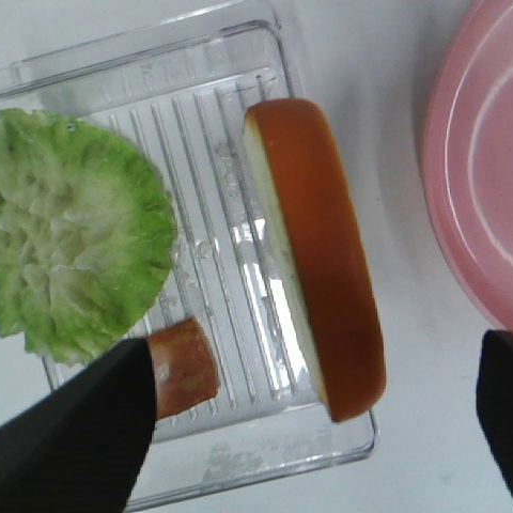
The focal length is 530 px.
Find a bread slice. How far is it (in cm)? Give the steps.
Pixel: (319, 290)
Edges: (277, 100), (366, 410)
Apparent span = √((366 - 277)² + (410 - 100)²) = 323 px
Actual span ≈ 8.4 cm
Depth = focal length · actual span / apparent span = 530 · 8.4 / 323 = 13.8 cm
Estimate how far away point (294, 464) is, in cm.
23.0
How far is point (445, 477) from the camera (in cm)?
27.6
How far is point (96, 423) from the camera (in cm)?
9.2
